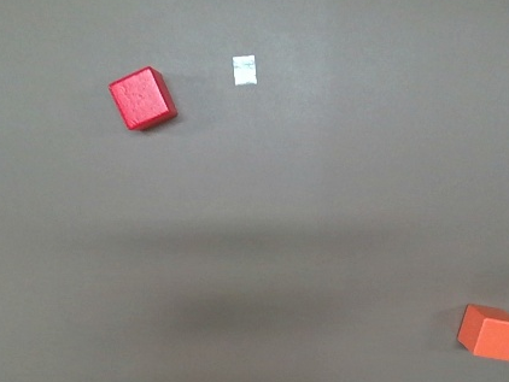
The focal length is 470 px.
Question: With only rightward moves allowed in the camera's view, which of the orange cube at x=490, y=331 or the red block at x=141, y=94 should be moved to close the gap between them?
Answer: The red block

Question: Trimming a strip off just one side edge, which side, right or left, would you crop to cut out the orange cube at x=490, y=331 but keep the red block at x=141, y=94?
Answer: Right

